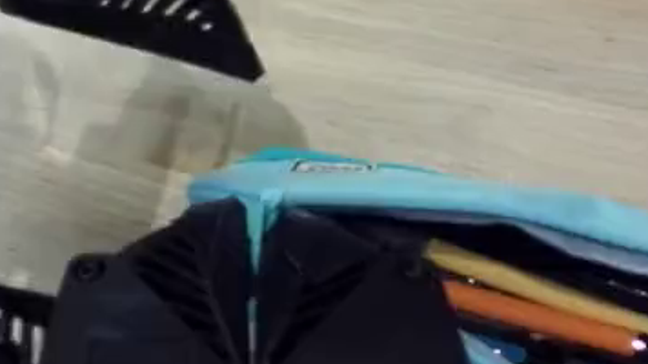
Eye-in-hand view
Prompt: Now determine: point (x=616, y=20) or the pens seen at (x=567, y=321), which is farther from the camera?
Response: point (x=616, y=20)

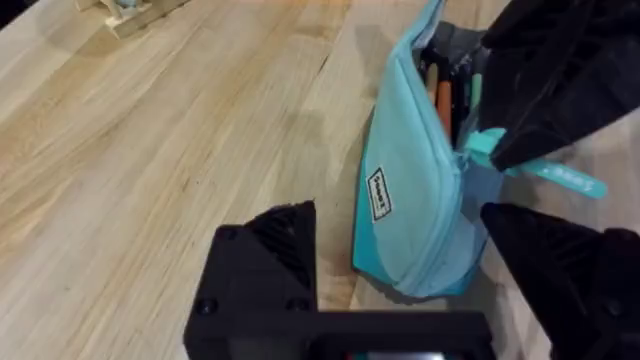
Prompt: Now determine: the bag seen at (x=415, y=190) or point (x=130, y=137), which is farther from the camera?
Response: point (x=130, y=137)

